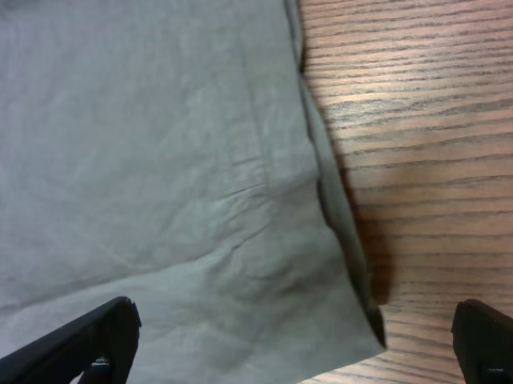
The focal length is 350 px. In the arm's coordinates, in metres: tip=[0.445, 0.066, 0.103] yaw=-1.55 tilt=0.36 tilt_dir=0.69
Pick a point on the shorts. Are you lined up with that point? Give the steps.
Shorts: pixel (138, 138)
Spot straight below the gripper: (339, 222)
Gap right in the image ≈ -0.132 m
Gap up in the image ≈ 0.049 m
Image right, in the arm's axes = (cos(yaw), sin(yaw)) = (cos(-1.55), sin(-1.55)) = (0.021, -1.000)
Image up, in the arm's axes = (-sin(yaw), cos(yaw)) = (1.000, 0.021)
Move = gap right × image right + gap up × image up = -0.132 × (0.021, -1.000) + 0.049 × (1.000, 0.021) = (0.046, 0.133) m
Goal = tip + move = (0.445, 0.066) + (0.046, 0.133) = (0.491, 0.199) m
Distance to move = √(0.046² + 0.133²) = 0.141 m
Lined up (within 0.02 m)? 0.141 ≥ 0.02, so no
